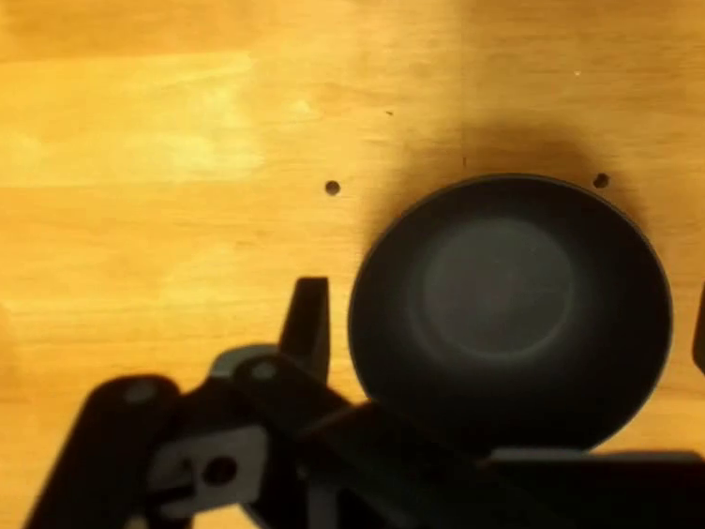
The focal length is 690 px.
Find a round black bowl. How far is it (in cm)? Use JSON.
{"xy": [509, 308], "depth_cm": 43.3}
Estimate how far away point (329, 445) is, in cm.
9.0
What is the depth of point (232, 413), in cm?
11.1
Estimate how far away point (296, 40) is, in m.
0.403
